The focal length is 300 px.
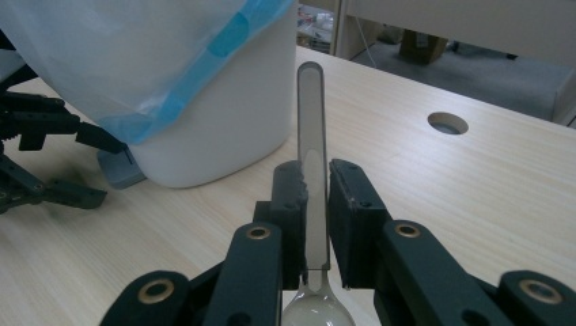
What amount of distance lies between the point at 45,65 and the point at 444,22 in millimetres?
1563

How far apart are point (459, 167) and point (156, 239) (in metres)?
0.316

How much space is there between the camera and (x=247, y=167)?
319 millimetres

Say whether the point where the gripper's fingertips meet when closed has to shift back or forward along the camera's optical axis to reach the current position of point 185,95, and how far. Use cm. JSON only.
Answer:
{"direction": "forward", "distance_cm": 10.3}

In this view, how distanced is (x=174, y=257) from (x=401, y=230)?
0.219 meters

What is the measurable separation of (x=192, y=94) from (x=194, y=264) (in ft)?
0.444

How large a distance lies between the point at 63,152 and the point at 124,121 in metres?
0.171

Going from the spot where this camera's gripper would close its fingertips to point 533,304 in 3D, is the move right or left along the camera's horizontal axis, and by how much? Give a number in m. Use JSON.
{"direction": "right", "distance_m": 0.033}

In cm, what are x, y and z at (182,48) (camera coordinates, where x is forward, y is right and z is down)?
(19.0, -6.8, -7.4)

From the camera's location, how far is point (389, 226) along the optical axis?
0.238 ft

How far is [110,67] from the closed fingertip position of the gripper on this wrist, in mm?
156

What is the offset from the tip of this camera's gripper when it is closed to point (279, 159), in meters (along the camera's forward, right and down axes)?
(0.215, -0.018, -0.010)

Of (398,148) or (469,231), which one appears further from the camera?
(398,148)

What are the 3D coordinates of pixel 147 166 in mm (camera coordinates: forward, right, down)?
(275, -131, 3)

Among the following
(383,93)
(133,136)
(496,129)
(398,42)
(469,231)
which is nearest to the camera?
(133,136)

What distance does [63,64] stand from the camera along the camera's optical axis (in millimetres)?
186

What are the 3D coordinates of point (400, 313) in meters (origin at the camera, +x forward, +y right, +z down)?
(0.067, 0.026, 0.034)

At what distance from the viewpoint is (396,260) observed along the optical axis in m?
0.063

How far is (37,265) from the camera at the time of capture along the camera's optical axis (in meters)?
0.238

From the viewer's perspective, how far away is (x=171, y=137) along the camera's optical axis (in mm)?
244

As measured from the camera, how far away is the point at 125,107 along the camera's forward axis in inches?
8.33

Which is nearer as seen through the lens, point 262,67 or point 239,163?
point 262,67

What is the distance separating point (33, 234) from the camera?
0.847ft

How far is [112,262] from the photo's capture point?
240 millimetres

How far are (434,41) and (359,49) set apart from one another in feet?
1.437

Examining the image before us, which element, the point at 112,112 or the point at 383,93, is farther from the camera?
the point at 383,93

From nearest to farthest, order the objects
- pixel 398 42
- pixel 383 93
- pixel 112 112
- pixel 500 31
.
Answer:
pixel 112 112
pixel 383 93
pixel 500 31
pixel 398 42
